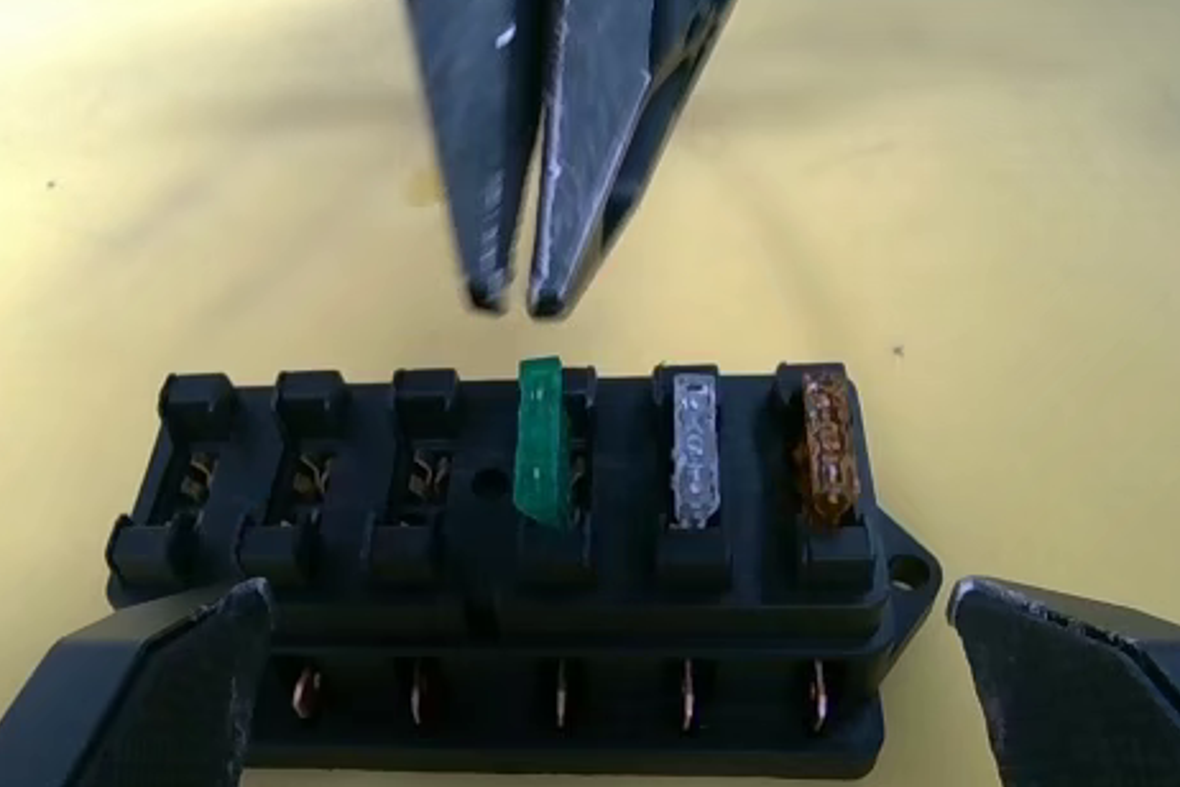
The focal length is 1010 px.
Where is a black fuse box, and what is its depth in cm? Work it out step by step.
Pixel: (455, 634)
Edges: (111, 571), (938, 571)
Apparent size = 938 − 111 = 827 px
Actual size ≈ 10.2 cm
Distance = focal length × actual size / apparent size = 1010 × 10.2 / 827 = 12.5 cm
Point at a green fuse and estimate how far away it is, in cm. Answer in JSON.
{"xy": [542, 420], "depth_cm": 11.3}
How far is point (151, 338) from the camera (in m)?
0.176
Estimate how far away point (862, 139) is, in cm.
19.2
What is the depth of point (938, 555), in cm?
13.9
